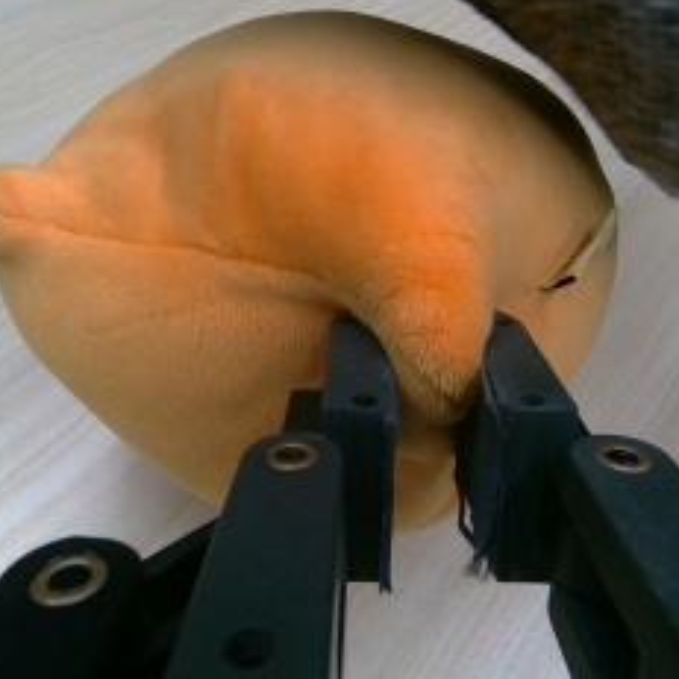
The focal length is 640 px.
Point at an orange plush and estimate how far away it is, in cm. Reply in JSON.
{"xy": [333, 169], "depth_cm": 9.5}
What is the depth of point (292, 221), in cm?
9.7
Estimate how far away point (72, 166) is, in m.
0.106
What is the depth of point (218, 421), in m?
0.109
